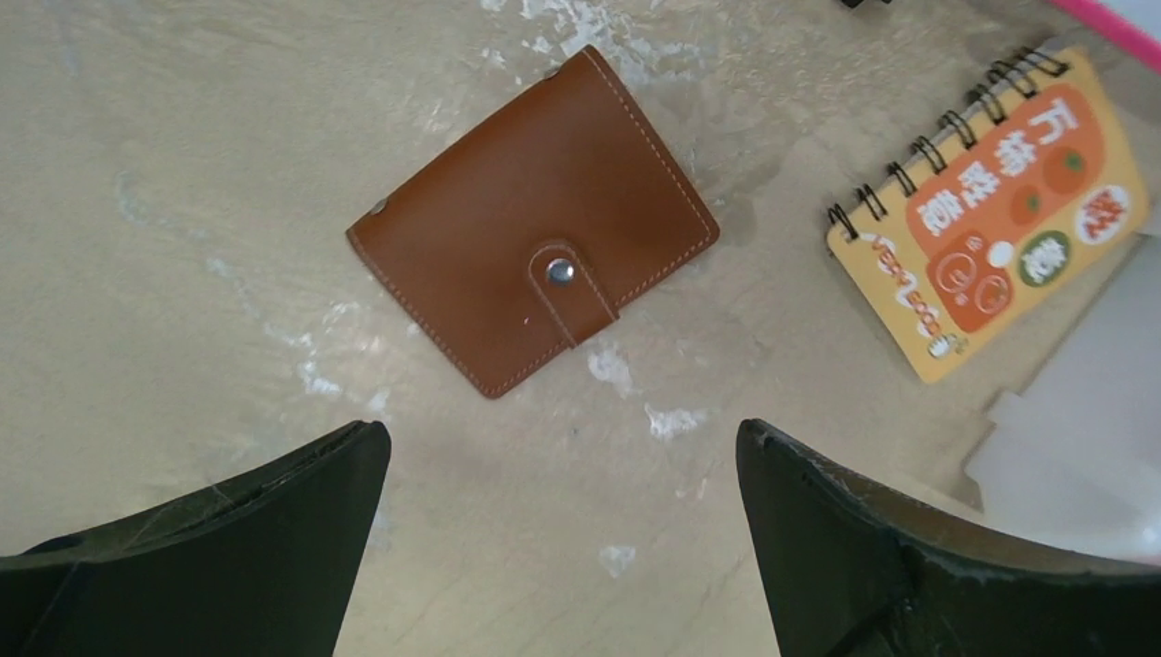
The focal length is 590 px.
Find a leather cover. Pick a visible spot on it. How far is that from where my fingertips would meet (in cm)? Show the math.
Where the fingertips would meet: at (558, 434), depth ≈ 14.8 cm
Leather cover: at (557, 184), depth ≈ 19.5 cm
Ahead = object depth - fingertip depth = 19.5 - 14.8 = 4.7 cm
Right of the fingertips ≈ -0.3 cm
Down from the fingertips ≈ -7.5 cm
Total distance = sqrt(ahead^2 + right^2 + down^2) = sqrt(4.7^2 + (-0.3)^2 + (-7.5)^2) = 8.9 cm
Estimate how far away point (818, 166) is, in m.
0.215
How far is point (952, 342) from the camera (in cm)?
22.8
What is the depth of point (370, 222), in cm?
19.7
